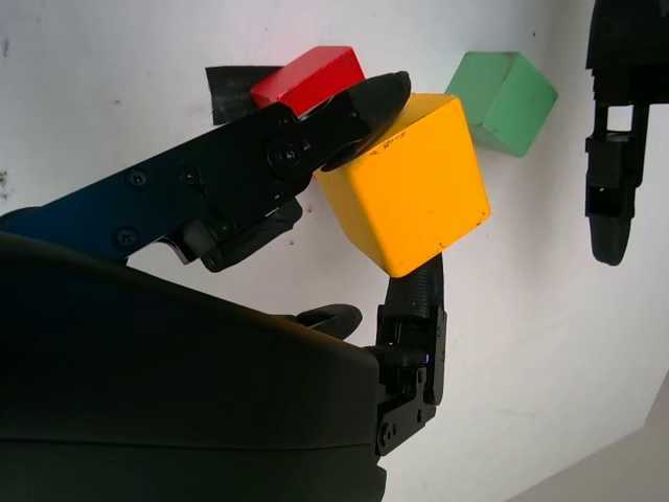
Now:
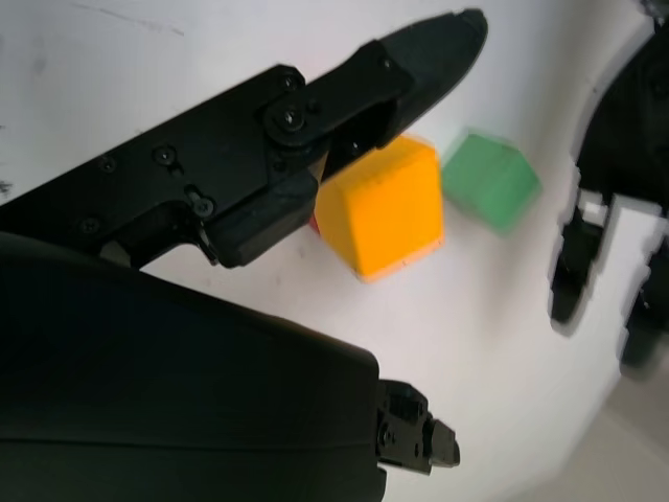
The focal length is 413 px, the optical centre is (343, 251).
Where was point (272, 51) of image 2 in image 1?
out of view
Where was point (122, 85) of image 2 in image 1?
[88, 55]
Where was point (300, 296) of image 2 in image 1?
[317, 254]
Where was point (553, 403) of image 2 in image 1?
[621, 343]
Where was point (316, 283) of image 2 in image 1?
[331, 239]
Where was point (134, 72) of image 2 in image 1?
[97, 39]
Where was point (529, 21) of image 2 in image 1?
out of view
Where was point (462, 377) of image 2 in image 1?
[511, 323]
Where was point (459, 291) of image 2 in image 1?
[489, 230]
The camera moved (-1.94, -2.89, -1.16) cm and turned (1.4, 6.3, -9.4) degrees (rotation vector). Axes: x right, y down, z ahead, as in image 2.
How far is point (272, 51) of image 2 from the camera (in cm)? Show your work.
Match in image 1: out of view, so can't triangulate
Depth ≈ 21.2 cm
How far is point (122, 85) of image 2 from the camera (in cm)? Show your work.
Match in image 1: (88, 55)
Lens distortion: small
Without the rotation = (88, 55) rotated by (-1.4, -6.3, 9.4) degrees = (63, 8)
Parallax in y = 8 - 85 = -77 px
Pixels from centre = 8 - 251 = -243 px
Depth = (focal length · move down - pixels from centre · move ahead) / parallax = (413 · (-2.89) - (-243) · (-1.16)) / (-77) = (-1193.57 - 281.88) / (-77) = -1475.45 / (-77) = 19.2 cm
